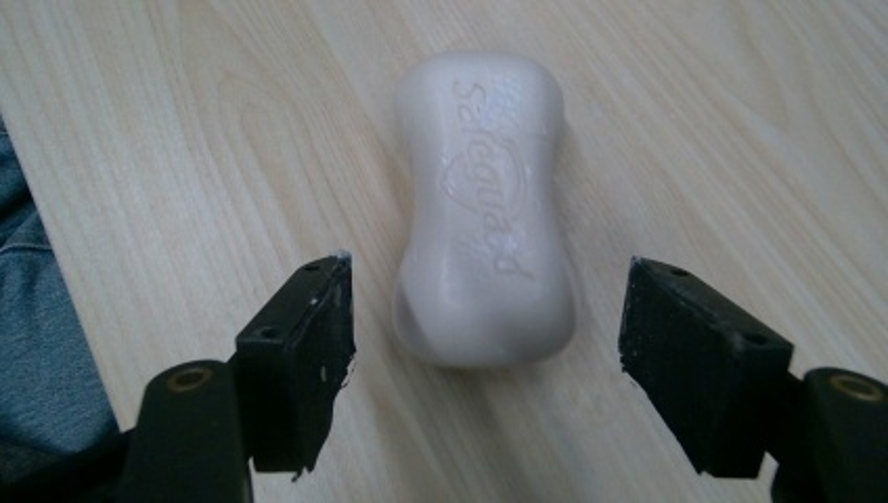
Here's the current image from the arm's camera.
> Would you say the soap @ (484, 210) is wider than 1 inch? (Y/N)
Y
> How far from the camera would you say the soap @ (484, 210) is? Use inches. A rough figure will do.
5 inches or so.
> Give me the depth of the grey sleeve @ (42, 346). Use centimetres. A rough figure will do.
21 centimetres, roughly.
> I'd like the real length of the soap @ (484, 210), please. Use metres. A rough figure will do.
I'd put the soap @ (484, 210) at 0.09 metres.
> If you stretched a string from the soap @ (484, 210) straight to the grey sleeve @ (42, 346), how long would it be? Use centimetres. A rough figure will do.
Best guess: 23 centimetres.
